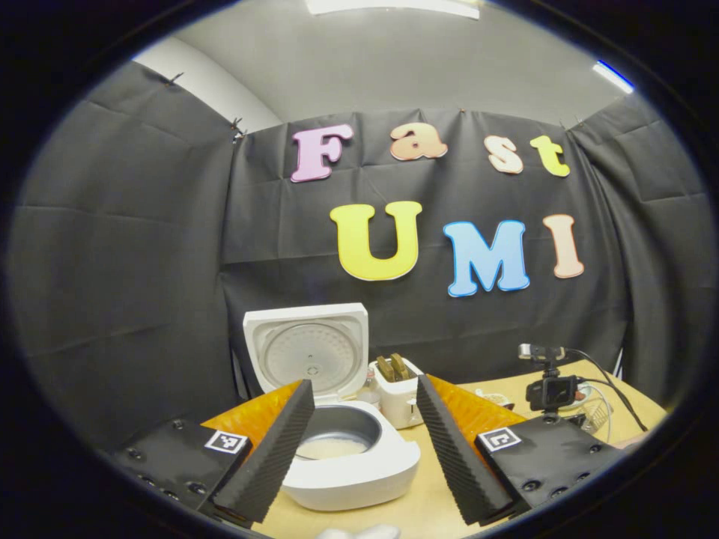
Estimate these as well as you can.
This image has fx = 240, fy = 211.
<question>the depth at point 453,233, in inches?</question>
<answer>34.7 in</answer>
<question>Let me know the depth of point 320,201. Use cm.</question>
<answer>94.7 cm</answer>
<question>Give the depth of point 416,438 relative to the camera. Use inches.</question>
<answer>19.3 in</answer>
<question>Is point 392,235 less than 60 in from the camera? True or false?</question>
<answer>true</answer>
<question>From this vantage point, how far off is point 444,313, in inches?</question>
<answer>33.9 in</answer>
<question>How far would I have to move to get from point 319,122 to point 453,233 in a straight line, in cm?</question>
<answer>90.9 cm</answer>
